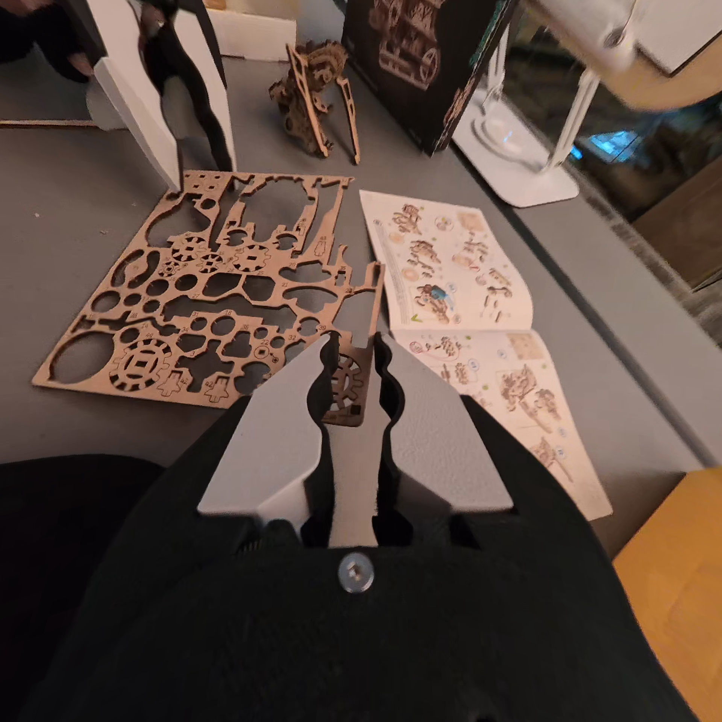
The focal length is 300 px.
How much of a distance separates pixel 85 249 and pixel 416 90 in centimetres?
34.3

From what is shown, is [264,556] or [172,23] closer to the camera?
[264,556]

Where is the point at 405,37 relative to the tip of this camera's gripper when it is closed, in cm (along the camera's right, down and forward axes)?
(4.7, -31.5, 15.4)

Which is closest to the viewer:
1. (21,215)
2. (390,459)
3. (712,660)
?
(390,459)

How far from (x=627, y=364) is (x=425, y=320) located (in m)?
0.219

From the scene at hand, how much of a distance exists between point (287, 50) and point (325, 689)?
35.1 centimetres

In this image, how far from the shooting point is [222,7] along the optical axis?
0.347 metres

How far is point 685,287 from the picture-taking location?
1951 millimetres

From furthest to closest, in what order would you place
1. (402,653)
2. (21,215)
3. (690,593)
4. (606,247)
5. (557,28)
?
(606,247) → (557,28) → (21,215) → (690,593) → (402,653)

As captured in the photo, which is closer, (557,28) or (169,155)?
(169,155)

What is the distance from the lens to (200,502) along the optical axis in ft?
0.213

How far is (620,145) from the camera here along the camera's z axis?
92.29 inches

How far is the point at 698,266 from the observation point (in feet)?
6.114

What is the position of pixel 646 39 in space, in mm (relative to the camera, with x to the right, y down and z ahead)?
(210, -237, 223)

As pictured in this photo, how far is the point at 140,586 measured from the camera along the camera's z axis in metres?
0.052

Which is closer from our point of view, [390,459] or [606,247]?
[390,459]

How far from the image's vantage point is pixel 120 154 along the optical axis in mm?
226

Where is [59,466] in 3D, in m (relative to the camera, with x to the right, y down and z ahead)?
(-0.130, 0.045, 0.131)

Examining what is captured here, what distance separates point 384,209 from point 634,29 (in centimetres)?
21.9

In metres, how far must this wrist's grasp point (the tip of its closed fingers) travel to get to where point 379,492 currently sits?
0.094

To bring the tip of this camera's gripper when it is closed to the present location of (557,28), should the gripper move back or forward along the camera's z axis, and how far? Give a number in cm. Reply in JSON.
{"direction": "forward", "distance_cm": 10.8}

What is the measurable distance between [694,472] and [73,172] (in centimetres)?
52.5

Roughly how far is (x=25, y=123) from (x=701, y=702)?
46.6cm

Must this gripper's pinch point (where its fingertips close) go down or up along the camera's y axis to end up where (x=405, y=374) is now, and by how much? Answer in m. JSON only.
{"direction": "down", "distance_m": 0.018}

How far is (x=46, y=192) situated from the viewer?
19.6cm

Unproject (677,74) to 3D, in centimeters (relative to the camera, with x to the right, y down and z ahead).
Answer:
(23.1, -20.9, 22.1)

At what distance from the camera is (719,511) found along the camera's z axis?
0.191 m
